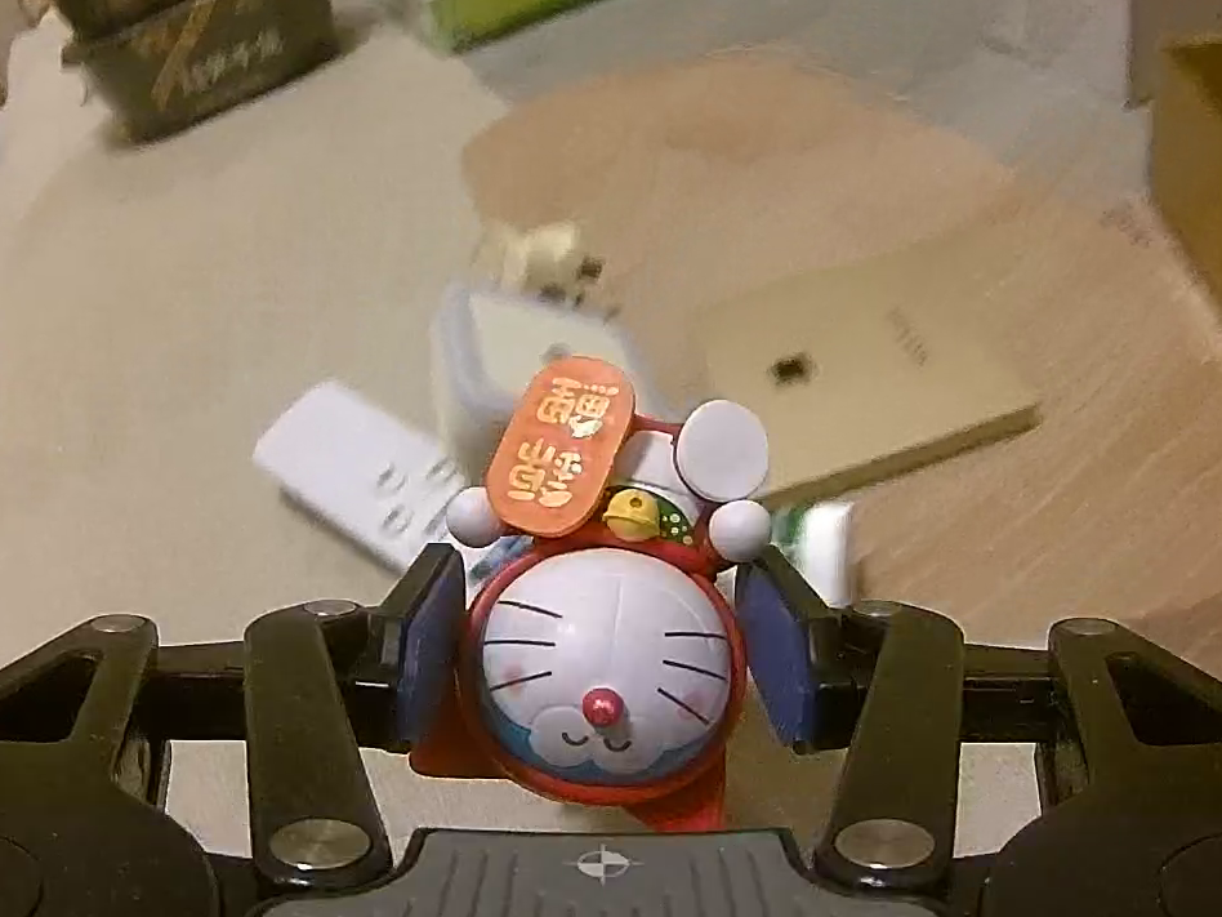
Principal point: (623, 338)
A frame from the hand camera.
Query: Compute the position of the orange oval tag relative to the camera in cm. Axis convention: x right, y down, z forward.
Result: (-0.7, 1.7, 13.7)
